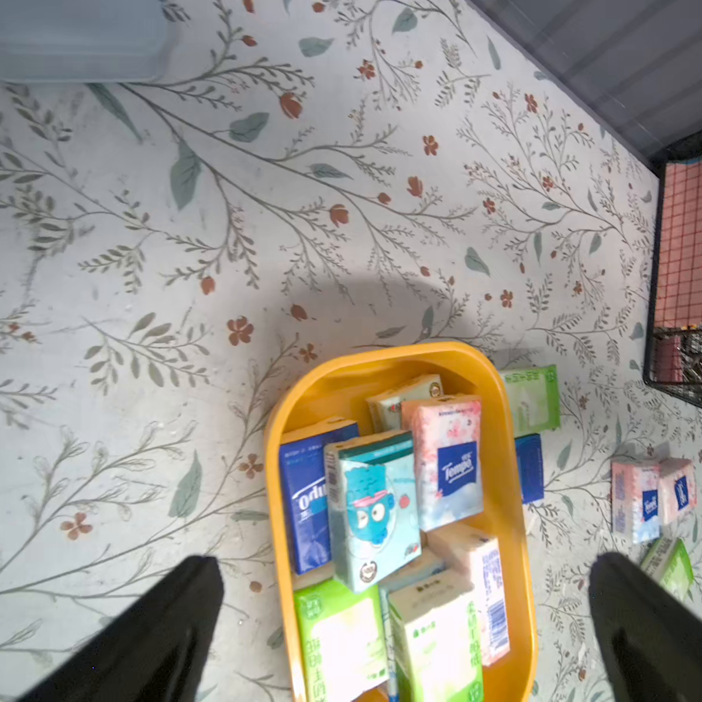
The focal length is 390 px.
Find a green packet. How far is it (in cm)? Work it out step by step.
Position in the image: (530, 384)
Opposite edges: (528, 368), (541, 430)
Span in the image = sqrt((541 - 528)^2 + (430 - 368)^2) = 63 px
Actual span: about 5.1 cm
Depth = focal length * actual span / span in the image = 390 * 5.1 / 63 = 31.6 cm
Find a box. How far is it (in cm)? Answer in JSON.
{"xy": [432, 608], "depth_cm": 23.3}
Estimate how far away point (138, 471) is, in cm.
21.1
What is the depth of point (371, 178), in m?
0.29
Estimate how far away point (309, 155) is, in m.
0.27
